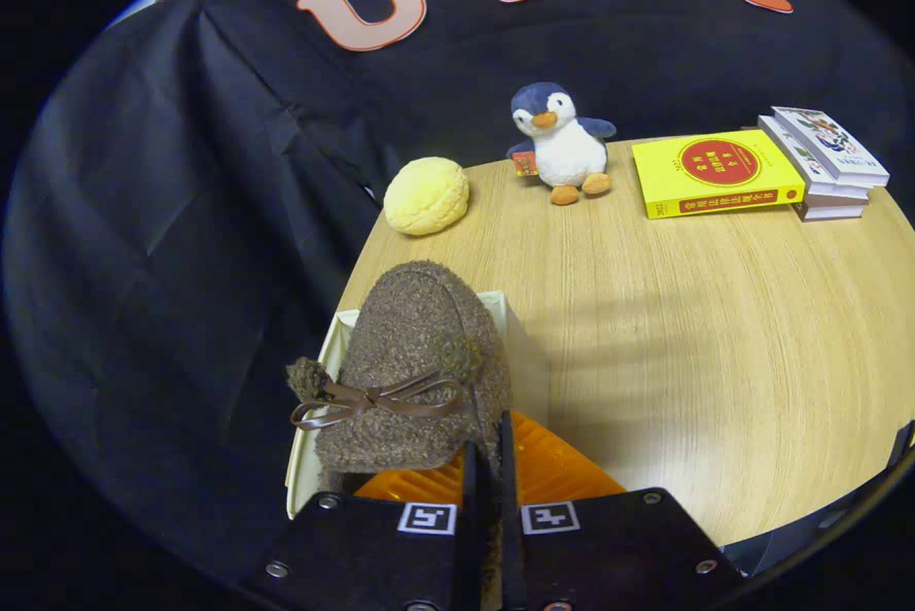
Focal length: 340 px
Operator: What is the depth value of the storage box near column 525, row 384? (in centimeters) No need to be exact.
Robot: Approximately 28 cm.
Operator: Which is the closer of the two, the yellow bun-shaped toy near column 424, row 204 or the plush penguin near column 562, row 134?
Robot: The nearer one is the plush penguin.
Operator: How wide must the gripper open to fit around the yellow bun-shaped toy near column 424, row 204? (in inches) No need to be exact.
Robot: I'd estimate 6 in.
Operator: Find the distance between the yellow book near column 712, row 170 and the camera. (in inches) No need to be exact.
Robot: The yellow book near column 712, row 170 sits about 16 in away.
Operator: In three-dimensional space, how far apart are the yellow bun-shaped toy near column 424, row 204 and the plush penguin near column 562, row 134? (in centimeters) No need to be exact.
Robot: roughly 26 cm
